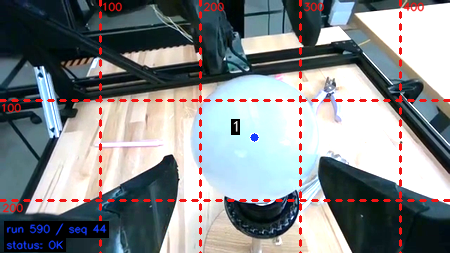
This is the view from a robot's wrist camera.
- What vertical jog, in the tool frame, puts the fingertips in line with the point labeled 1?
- Up by 0.8 inches.
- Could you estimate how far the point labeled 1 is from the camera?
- 3.6 inches.
